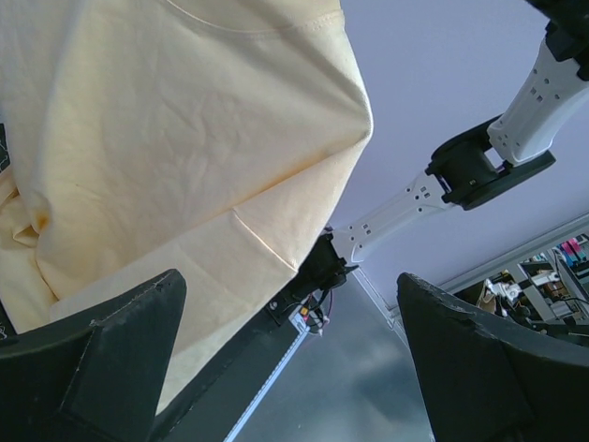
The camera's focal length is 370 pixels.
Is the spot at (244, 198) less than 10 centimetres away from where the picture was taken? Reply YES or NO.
NO
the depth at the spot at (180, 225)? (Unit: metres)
0.283 metres
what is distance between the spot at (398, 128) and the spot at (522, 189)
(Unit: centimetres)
29.8 centimetres
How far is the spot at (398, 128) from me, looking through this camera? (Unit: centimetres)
84.5 centimetres
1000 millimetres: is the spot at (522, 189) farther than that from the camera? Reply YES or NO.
NO
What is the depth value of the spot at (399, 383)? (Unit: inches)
32.0 inches
